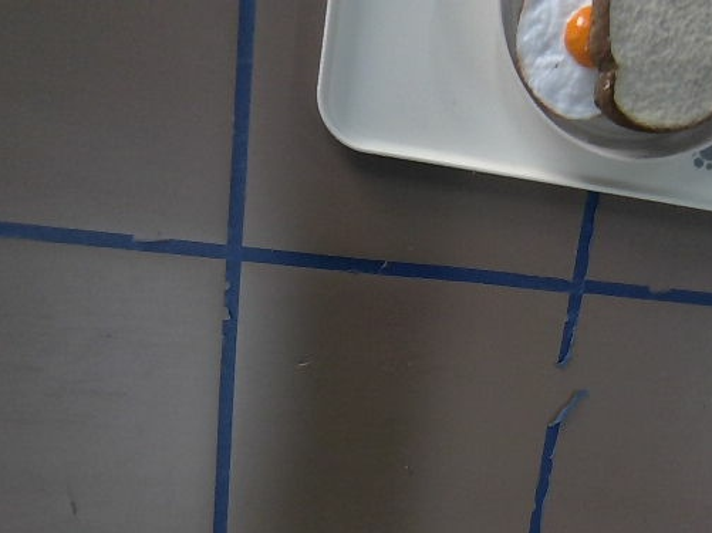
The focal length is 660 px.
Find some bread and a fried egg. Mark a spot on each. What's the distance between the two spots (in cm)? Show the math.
Bread: at (664, 56), depth ≈ 40.4 cm
Fried egg: at (557, 70), depth ≈ 41.7 cm
Difference across the image ≈ 6.2 cm
Depth difference = 41.7 - 40.4 = 1.3 cm
Straight-line distance = sqrt(difference across the image^2 + depth difference^2) = sqrt(6.2^2 + 1.3^2) = 6.3 cm
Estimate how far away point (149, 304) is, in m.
0.443
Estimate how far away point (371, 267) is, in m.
0.454
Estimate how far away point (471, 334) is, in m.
0.469
